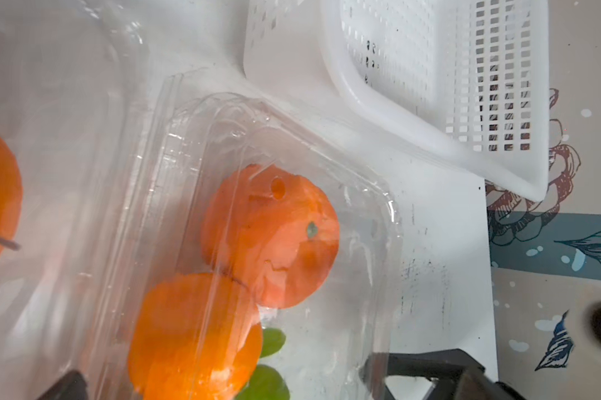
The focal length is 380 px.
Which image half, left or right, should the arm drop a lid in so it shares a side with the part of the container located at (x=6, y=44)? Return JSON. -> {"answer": "left"}
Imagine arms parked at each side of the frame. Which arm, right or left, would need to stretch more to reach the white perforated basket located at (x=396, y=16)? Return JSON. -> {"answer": "left"}
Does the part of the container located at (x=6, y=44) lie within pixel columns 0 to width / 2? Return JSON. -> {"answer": "yes"}
